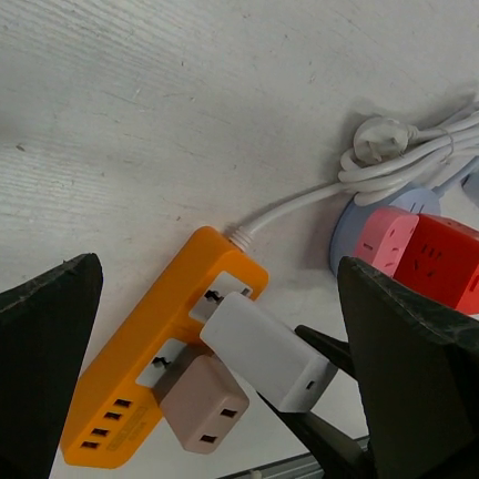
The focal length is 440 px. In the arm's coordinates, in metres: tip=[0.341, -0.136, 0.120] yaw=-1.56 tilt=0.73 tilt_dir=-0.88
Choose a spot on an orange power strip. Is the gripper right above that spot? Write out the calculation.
Orange power strip: pixel (114, 411)
Going straight down, the gripper lands at: (111, 178)
Error right in the picture ≈ -0.024 m
Error up in the picture ≈ -0.132 m
Picture right, in the arm's axes = (cos(yaw), sin(yaw)) = (cos(-1.56), sin(-1.56)) = (0.011, -1.000)
Picture up, in the arm's axes = (-sin(yaw), cos(yaw)) = (1.000, 0.011)
Move = error right · picture right + error up · picture up = -0.024 · (0.011, -1.000) + (-0.132) · (1.000, 0.011) = (-0.132, 0.023) m
New position = tip + move = (0.341, -0.136) + (-0.132, 0.023) = (0.209, -0.113) m
Length of the move = √((-0.132)² + 0.023²) = 0.134 m
Lined up (within 0.02 m)? 0.134 ≥ 0.02, so no
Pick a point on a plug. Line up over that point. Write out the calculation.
Plug: pixel (250, 340)
Going straight down, the gripper lands at: (111, 178)
Error right in the picture ≈ 0.032 m
Error up in the picture ≈ -0.067 m
Picture right, in the arm's axes = (cos(yaw), sin(yaw)) = (cos(-1.56), sin(-1.56)) = (0.011, -1.000)
Picture up, in the arm's axes = (-sin(yaw), cos(yaw)) = (1.000, 0.011)
Move = error right · picture right + error up · picture up = 0.032 · (0.011, -1.000) + (-0.067) · (1.000, 0.011) = (-0.067, -0.033) m
New position = tip + move = (0.341, -0.136) + (-0.067, -0.033) = (0.274, -0.169) m
Length of the move = √((-0.067)² + (-0.033)²) = 0.075 m
Already lined up (within 0.02 m)? 0.075 ≥ 0.02, so no
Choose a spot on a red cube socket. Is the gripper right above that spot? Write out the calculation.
Red cube socket: pixel (452, 263)
Going straight down, the gripper lands at: (111, 178)
Error right in the picture ≈ 0.219 m
Error up in the picture ≈ -0.089 m
Picture right, in the arm's axes = (cos(yaw), sin(yaw)) = (cos(-1.56), sin(-1.56)) = (0.011, -1.000)
Picture up, in the arm's axes = (-sin(yaw), cos(yaw)) = (1.000, 0.011)
Move = error right · picture right + error up · picture up = 0.219 · (0.011, -1.000) + (-0.089) · (1.000, 0.011) = (-0.087, -0.220) m
New position = tip + move = (0.341, -0.136) + (-0.087, -0.220) = (0.254, -0.356) m
Length of the move = √((-0.087)² + (-0.220)²) = 0.237 m
Lined up (within 0.02 m)? 0.237 ≥ 0.02, so no
